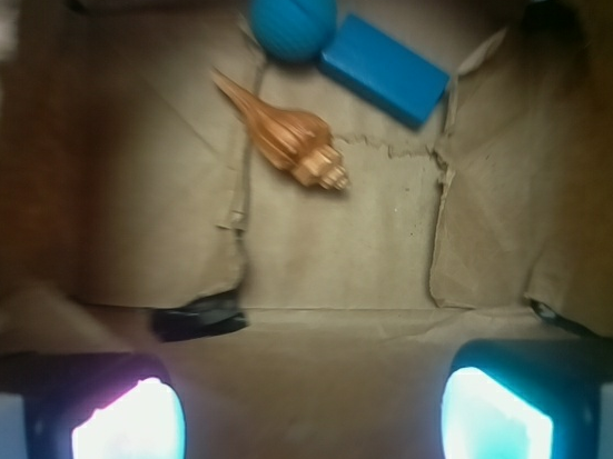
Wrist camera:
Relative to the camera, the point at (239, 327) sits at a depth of 0.185 metres.
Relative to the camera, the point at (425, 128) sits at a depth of 0.192 metres.
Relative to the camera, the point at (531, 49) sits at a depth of 0.185 metres.
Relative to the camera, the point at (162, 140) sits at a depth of 0.184 metres.
